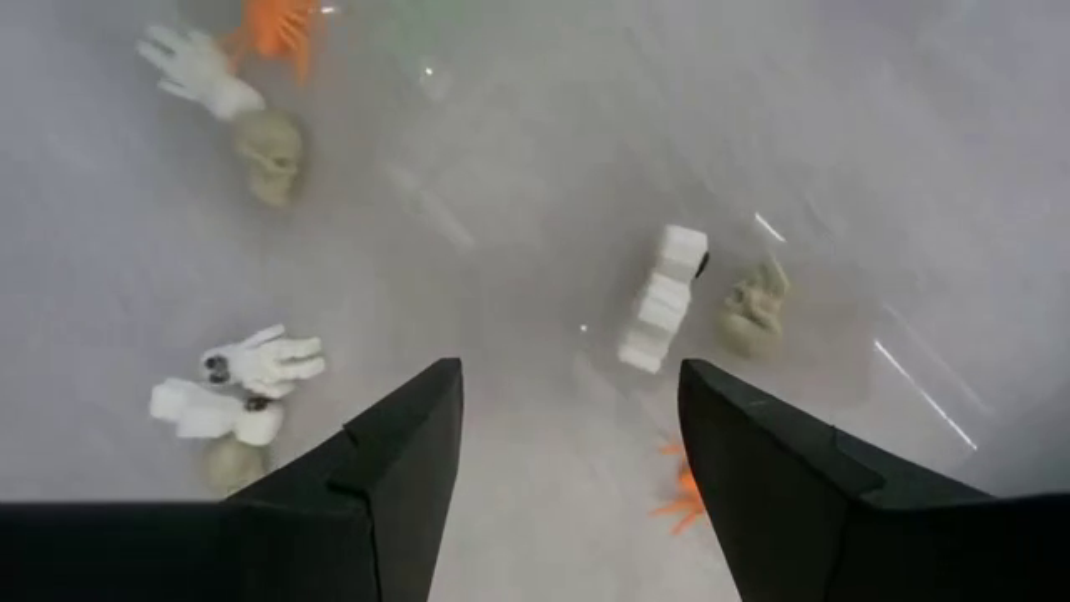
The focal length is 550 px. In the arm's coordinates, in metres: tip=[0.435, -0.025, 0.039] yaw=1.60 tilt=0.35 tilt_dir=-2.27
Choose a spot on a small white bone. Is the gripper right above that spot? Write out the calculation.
Small white bone: at (664, 301)
Spot straight below the gripper: (605, 352)
Offset right in the image ~ 0.014 m
Offset up in the image ~ 0.014 m
Image right, in the arm's axes = (cos(yaw), sin(yaw)) = (cos(1.60), sin(1.60)) = (-0.029, 1.000)
Image up, in the arm's axes = (-sin(yaw), cos(yaw)) = (-1.000, -0.029)
Move = offset right * image right + offset up * image up = 0.014 * (-0.029, 1.000) + 0.014 * (-1.000, -0.029) = (-0.014, 0.014) m
Target = tip + move = (0.435, -0.025) + (-0.014, 0.014) = (0.421, -0.011) m
Length of the move = sqrt((-0.014)**2 + 0.014**2) = 0.01980 m
Lined up (within 0.02 m)? 0.01980 < 0.02, so yes
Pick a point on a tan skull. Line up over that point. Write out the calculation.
Tan skull: at (756, 310)
Spot straight below the gripper: (605, 352)
Offset right in the image ~ 0.036 m
Offset up in the image ~ 0.013 m
Image right, in the arm's axes = (cos(yaw), sin(yaw)) = (cos(1.60), sin(1.60)) = (-0.029, 1.000)
Image up, in the arm's axes = (-sin(yaw), cos(yaw)) = (-1.000, -0.029)
Move = offset right * image right + offset up * image up = 0.036 * (-0.029, 1.000) + 0.013 * (-1.000, -0.029) = (-0.014, 0.036) m
Target = tip + move = (0.435, -0.025) + (-0.014, 0.036) = (0.421, 0.011) m
Length of the move = sqrt((-0.014)**2 + 0.036**2) = 0.039 m
Lined up to begin with (within 0.02 m)? 0.039 >= 0.02, so no
